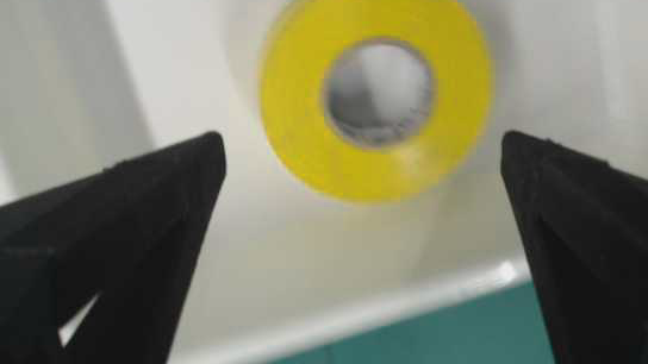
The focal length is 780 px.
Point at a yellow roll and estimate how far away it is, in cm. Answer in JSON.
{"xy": [350, 10], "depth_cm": 22.9}
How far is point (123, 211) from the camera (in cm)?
11.1
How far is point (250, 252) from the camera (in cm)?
26.5
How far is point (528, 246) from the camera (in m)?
0.146
